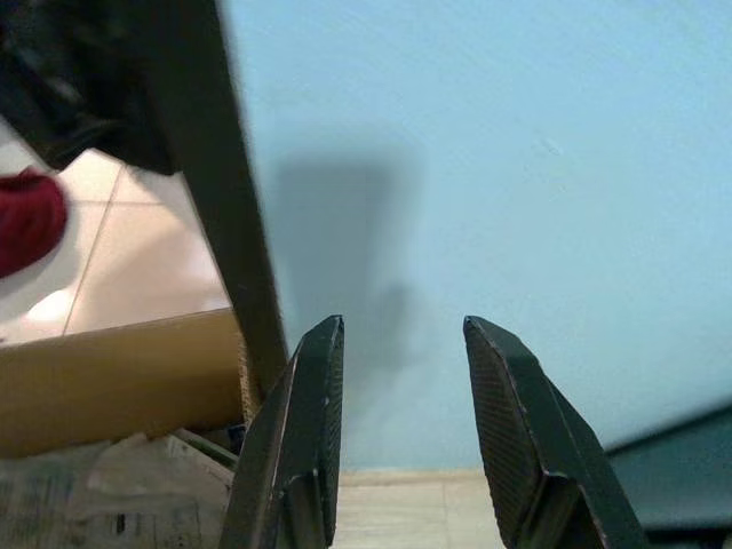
Query: Compute the depth difference, the spot at (150, 286) minus the spot at (430, 144).
Result: About 71.5 centimeters
Query: Depth check: which is nearer the camera, the spot at (167, 181) or the spot at (320, 463)?
Result: The spot at (320, 463)
Query: Distance of the spot at (42, 293) from the lens?
Result: About 87.0 centimeters
Query: Which is the closer of the two, the spot at (215, 524) or the spot at (524, 442)?
Result: The spot at (524, 442)
Query: Q: distance between the spot at (215, 524) and the spot at (524, 442)?
Result: About 59.2 centimeters
